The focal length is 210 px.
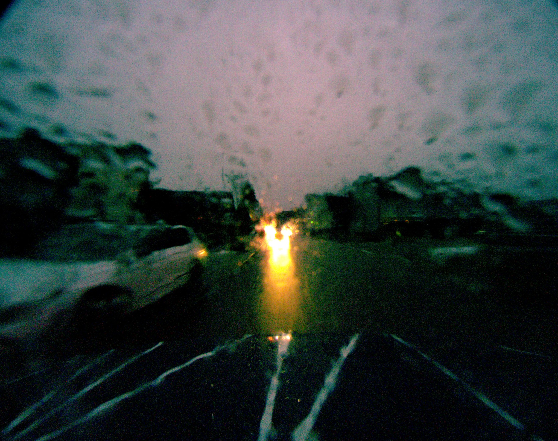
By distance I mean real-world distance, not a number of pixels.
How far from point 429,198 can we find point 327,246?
2941 centimetres

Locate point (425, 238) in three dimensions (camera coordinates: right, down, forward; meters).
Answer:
(15.54, 1.91, 21.46)

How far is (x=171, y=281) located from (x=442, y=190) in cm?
4496

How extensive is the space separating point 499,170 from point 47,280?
52.5 feet

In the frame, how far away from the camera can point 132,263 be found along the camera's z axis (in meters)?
3.24

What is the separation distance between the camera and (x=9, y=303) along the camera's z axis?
82.2 inches

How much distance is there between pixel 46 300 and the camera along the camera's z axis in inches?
87.9

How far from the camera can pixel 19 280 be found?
99.1 inches

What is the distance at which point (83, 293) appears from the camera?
2495mm

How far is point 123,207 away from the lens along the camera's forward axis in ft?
78.5

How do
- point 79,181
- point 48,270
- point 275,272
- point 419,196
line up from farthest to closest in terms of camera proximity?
point 419,196 → point 79,181 → point 275,272 → point 48,270

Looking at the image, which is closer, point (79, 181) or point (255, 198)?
point (79, 181)

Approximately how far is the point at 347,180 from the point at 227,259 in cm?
2603

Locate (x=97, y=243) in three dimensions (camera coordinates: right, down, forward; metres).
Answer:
(-2.80, 0.36, 3.34)

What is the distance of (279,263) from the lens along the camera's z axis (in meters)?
9.42

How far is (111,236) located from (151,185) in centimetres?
3321

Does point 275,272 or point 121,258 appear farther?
point 275,272

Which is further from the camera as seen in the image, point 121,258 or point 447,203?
point 447,203

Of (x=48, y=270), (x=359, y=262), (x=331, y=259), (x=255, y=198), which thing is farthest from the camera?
(x=255, y=198)

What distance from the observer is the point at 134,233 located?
3.64 m

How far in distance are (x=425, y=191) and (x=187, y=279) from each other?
41.7 metres

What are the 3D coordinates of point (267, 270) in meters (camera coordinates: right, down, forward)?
(-0.43, 1.95, 8.02)

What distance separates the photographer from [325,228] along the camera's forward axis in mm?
55253
